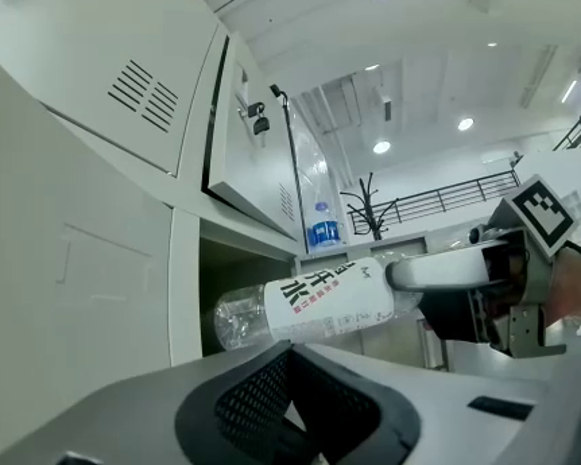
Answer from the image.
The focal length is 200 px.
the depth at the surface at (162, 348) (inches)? 4.6 inches, roughly.
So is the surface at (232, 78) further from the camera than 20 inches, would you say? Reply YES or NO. NO
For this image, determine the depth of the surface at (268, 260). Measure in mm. It's 478 millimeters away.
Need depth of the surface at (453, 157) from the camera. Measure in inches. Close to 193.5 inches.
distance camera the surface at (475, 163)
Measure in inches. It's roughly 181.5 inches from the lens.
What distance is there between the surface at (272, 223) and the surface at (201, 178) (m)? 0.134 meters or so.
